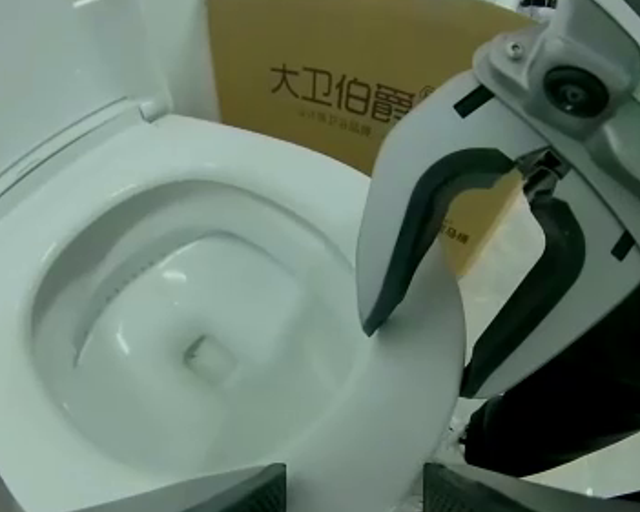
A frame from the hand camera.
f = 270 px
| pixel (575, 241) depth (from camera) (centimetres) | 7.5 |
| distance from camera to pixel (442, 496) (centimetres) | 5.6 |
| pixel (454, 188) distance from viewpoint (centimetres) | 10.6 |
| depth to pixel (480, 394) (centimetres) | 9.7 |
